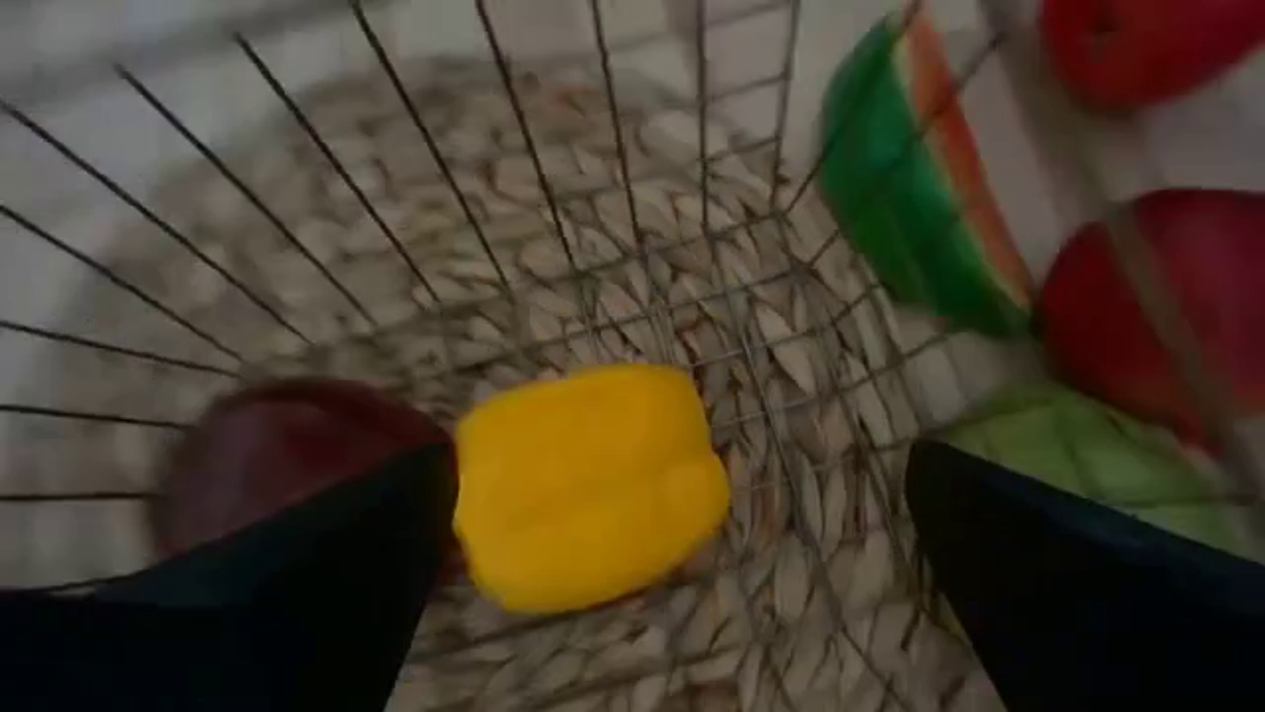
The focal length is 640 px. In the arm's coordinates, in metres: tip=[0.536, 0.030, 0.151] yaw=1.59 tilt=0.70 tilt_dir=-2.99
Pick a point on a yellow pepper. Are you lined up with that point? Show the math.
Yellow pepper: pixel (590, 481)
Where the gripper would land if lowered straight down: (704, 522)
Gap right in the image ~ -0.033 m
Gap up in the image ~ 0.011 m
Image right, in the arm's axes = (cos(yaw), sin(yaw)) = (cos(1.59), sin(1.59)) = (-0.019, 1.000)
Image up, in the arm's axes = (-sin(yaw), cos(yaw)) = (-1.000, -0.019)
Move = gap right * image right + gap up * image up = -0.033 * (-0.019, 1.000) + 0.011 * (-1.000, -0.019) = (-0.010, -0.033) m
New position = tip + move = (0.536, 0.030) + (-0.010, -0.033) = (0.526, -0.003) m
Length of the move = sqrt((-0.010)**2 + (-0.033)**2) = 0.034 m
Lined up (within 0.02 m)? 0.034 >= 0.02, so no
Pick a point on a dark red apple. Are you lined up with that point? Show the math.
Dark red apple: pixel (267, 461)
Where the gripper would land if lowered straight down: (704, 522)
Gap right in the image ~ -0.130 m
Gap up in the image ~ 0.017 m
Image right, in the arm's axes = (cos(yaw), sin(yaw)) = (cos(1.59), sin(1.59)) = (-0.019, 1.000)
Image up, in the arm's axes = (-sin(yaw), cos(yaw)) = (-1.000, -0.019)
Move = gap right * image right + gap up * image up = -0.130 * (-0.019, 1.000) + 0.017 * (-1.000, -0.019) = (-0.015, -0.130) m
New position = tip + move = (0.536, 0.030) + (-0.015, -0.130) = (0.521, -0.100) m
Length of the move = sqrt((-0.015)**2 + (-0.130)**2) = 0.131 m
Lined up (within 0.02 m)? 0.131 >= 0.02, so no
